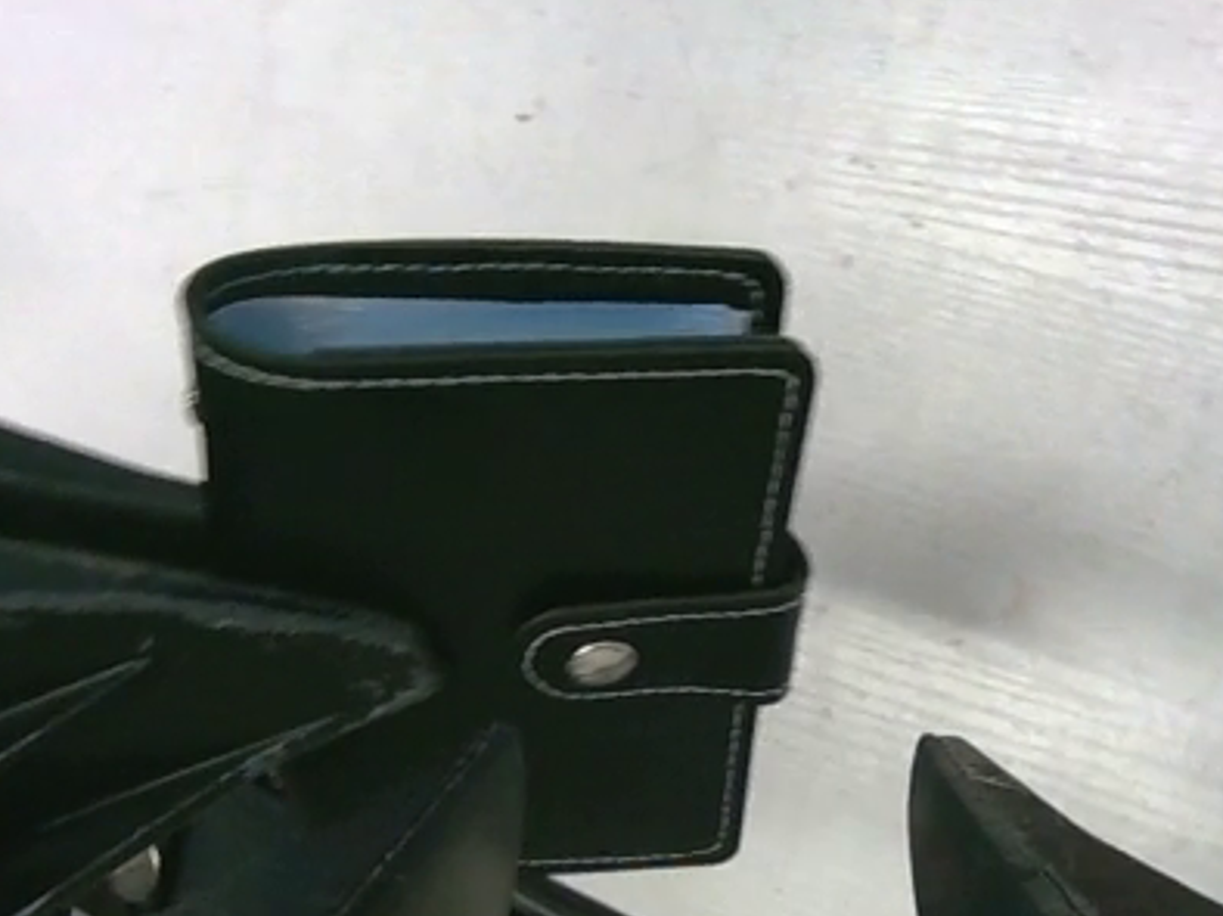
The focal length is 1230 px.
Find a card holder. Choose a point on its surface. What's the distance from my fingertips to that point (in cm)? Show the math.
Where the fingertips would meet: pixel (711, 752), depth ≈ 14.9 cm
Card holder: pixel (532, 448), depth ≈ 15.0 cm
Ahead = object depth - fingertip depth = 15.0 - 14.9 = 0.1 cm
Right of the fingertips ≈ -2.2 cm
Down from the fingertips ≈ -3.7 cm
Straight-line distance = √(ahead² + right² + down²) = √(0.1² + (-2.2)² + (-3.7)²) = 4.3 cm
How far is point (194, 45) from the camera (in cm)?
39.8
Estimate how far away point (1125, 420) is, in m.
0.285
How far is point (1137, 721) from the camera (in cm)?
29.0
